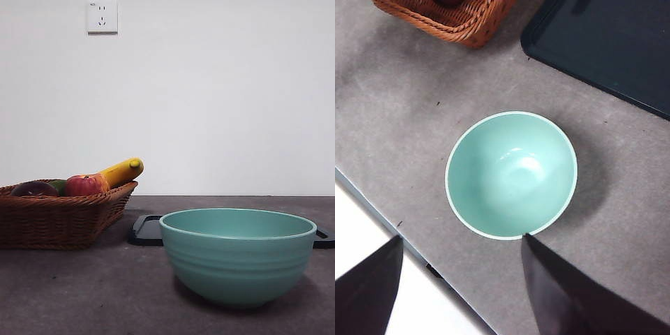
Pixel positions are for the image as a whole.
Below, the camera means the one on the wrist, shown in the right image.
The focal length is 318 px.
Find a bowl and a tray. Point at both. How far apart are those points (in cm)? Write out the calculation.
Bowl: pixel (512, 173), depth ≈ 33.6 cm
Tray: pixel (610, 49), depth ≈ 33.6 cm
Gap across the image ≈ 16.6 cm
Depth gap = 33.6 - 33.6 = 0.0 cm
Total distance = sqrt(gap across the image^2 + depth gap^2) = sqrt(16.6^2 + 0.0^2) = 16.6 cm
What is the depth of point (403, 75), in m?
0.44
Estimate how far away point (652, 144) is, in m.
0.30
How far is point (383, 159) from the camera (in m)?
0.41
